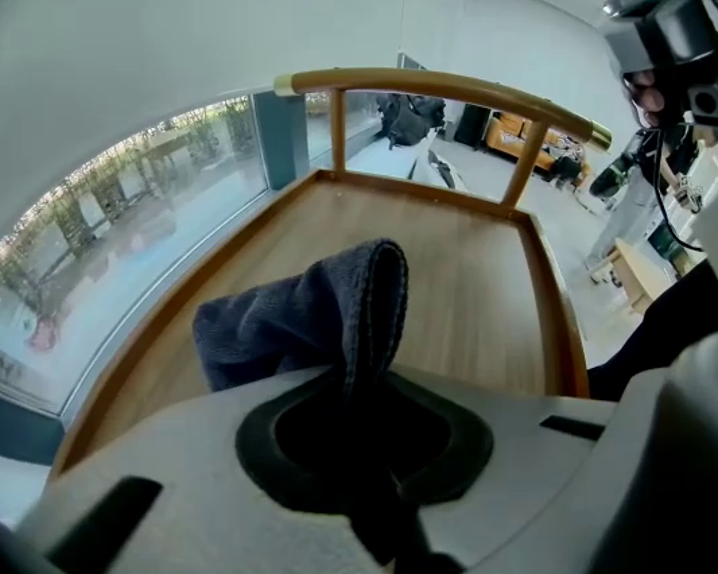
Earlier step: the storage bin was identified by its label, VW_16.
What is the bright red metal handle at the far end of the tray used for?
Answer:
The handle at the far end isn't red metal; it's brown and looks wooden, with gold-coloured ends, and would be used for holding or pushing.
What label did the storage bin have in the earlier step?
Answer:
The storage bin was labelled VW_16.
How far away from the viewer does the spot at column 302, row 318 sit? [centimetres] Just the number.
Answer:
9.2
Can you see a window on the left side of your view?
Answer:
Yes, there is.
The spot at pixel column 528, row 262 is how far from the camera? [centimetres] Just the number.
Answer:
16.5
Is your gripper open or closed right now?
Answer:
It looks closed, with part of the folded fabric held in it.
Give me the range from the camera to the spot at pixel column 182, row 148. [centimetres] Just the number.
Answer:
31.4
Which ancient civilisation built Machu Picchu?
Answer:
The Inca.
